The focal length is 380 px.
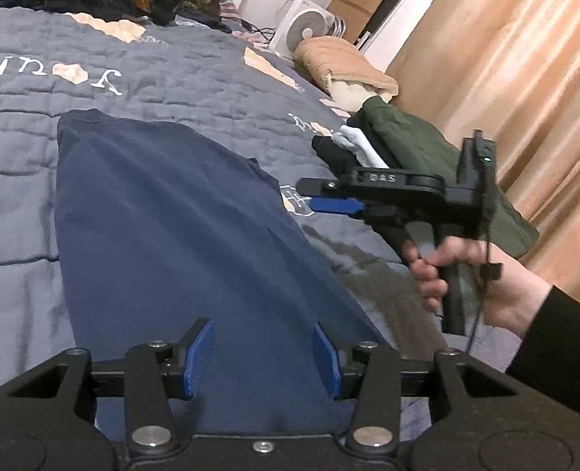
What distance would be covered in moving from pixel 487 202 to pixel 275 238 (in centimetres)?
19.0

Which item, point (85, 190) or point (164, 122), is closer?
point (85, 190)

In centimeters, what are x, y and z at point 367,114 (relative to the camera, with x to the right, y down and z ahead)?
(13.0, -19.8, 59.1)

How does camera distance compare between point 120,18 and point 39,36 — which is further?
point 120,18

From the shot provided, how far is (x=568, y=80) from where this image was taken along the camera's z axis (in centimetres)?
106.3

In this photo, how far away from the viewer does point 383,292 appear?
1.399 ft

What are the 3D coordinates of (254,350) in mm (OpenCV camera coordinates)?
(-23, 78, 248)

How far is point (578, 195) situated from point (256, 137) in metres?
1.244

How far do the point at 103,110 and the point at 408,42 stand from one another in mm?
1728

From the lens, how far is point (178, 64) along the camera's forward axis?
68.3 centimetres

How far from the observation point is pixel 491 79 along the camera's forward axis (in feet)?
4.358

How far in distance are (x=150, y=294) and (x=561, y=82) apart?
1573 millimetres

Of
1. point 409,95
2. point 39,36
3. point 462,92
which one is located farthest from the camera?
point 409,95

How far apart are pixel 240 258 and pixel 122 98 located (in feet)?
1.077

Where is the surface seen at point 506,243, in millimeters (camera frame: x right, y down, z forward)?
(342, 13, 523)

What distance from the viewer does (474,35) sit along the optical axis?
137.6 cm

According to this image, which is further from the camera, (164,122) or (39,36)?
(39,36)

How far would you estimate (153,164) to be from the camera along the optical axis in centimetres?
31.1

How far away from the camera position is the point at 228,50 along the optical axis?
1039 millimetres

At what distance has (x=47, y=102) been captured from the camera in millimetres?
358

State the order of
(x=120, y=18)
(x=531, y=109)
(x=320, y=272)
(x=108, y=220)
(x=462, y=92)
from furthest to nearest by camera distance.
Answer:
(x=462, y=92) → (x=531, y=109) → (x=120, y=18) → (x=320, y=272) → (x=108, y=220)

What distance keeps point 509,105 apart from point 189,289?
1550 mm

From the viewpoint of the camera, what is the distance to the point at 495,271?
0.941ft
